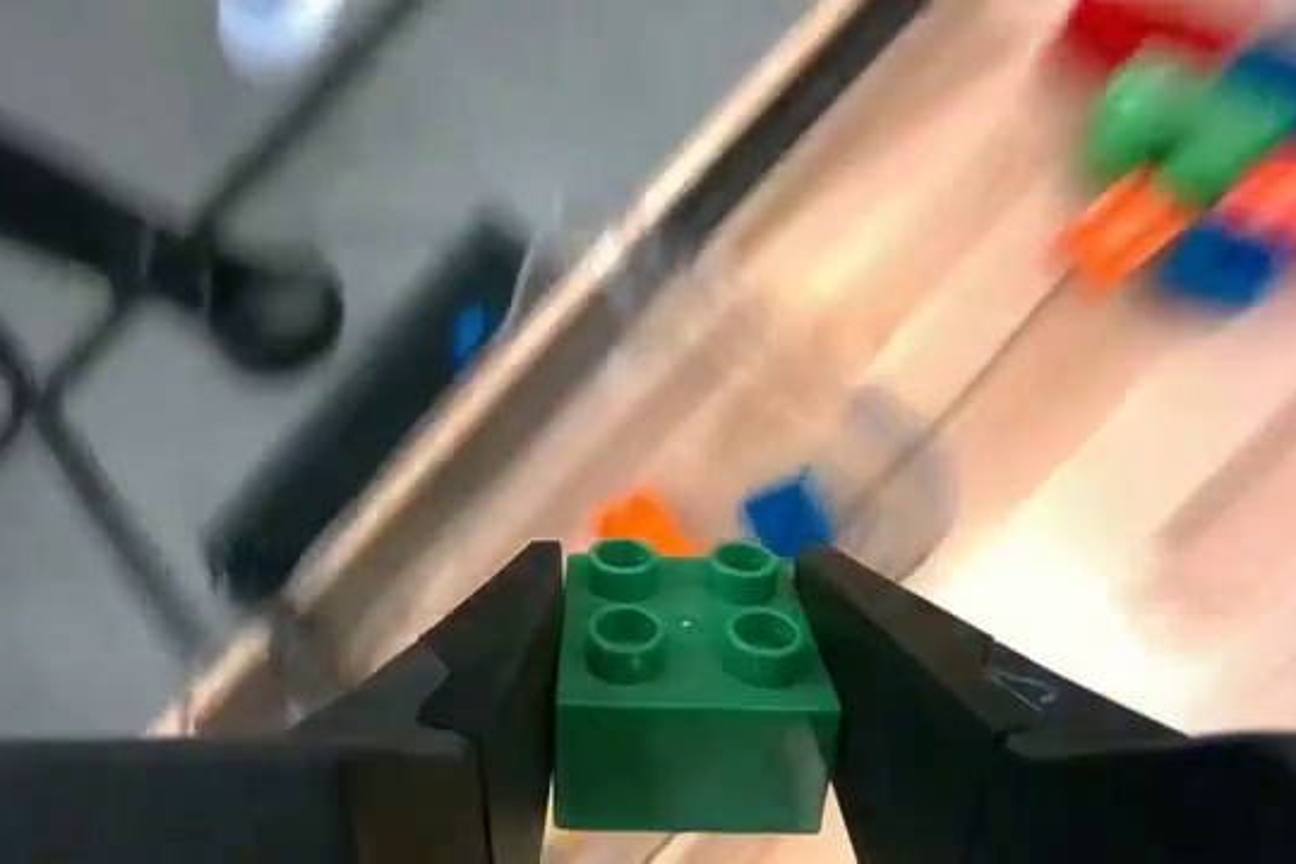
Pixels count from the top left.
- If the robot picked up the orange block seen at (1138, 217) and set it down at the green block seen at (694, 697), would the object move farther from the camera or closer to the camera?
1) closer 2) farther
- 1
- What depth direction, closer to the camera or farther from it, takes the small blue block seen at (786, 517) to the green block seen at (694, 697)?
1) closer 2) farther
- 1
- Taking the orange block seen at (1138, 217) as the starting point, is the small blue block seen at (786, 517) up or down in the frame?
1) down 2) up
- 1
